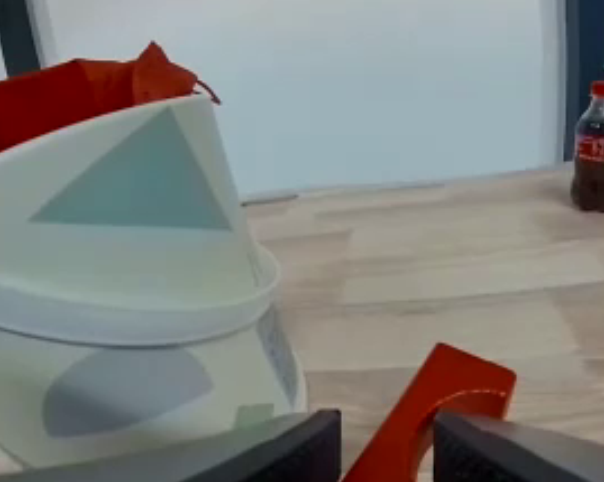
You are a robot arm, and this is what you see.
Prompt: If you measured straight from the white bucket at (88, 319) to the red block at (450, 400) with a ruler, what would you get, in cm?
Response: Estimated: 12.1 centimeters.

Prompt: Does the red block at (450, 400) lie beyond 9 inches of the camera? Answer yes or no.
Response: no

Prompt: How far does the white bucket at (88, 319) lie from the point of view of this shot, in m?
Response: 0.099 meters, roughly.

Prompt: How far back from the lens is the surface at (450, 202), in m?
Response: Close to 0.448 meters.

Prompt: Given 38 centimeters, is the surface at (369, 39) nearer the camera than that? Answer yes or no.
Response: no

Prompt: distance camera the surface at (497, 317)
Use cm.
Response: The camera is 23.4 centimeters from the surface at (497, 317).

